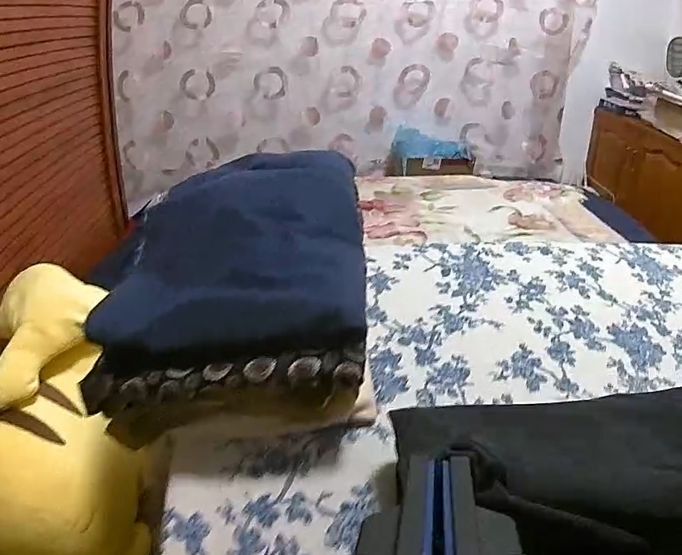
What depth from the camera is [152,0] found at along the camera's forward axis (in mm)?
1781

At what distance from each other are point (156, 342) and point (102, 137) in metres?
1.105

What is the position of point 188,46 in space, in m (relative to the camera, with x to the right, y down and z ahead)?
(-0.697, -1.003, 1.910)

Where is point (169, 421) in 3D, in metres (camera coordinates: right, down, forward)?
(-0.107, 0.082, 0.279)

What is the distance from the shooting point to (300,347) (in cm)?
25.6

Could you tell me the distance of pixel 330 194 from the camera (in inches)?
14.42

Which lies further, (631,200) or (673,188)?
(631,200)

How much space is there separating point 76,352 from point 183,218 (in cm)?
27.1

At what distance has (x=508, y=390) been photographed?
1.025 ft

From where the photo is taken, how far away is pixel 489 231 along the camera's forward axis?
4.118 ft

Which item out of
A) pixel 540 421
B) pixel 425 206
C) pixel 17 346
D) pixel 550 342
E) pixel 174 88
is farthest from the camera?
pixel 174 88

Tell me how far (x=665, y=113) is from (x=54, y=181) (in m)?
2.151

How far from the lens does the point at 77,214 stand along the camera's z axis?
99.1 centimetres

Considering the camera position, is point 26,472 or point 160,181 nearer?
point 26,472

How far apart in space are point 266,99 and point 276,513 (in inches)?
81.35

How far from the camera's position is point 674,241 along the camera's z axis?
1705 millimetres

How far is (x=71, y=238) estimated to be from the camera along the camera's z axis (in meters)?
0.954

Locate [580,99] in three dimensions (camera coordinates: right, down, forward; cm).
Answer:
(116.0, -94.5, 218.8)

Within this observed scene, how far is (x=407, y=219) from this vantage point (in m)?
1.320

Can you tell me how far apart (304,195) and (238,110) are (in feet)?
6.208

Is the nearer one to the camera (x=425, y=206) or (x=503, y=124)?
(x=425, y=206)

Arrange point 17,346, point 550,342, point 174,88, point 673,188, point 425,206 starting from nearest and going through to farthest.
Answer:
point 550,342 < point 17,346 < point 425,206 < point 673,188 < point 174,88

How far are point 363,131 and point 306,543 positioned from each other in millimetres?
2119
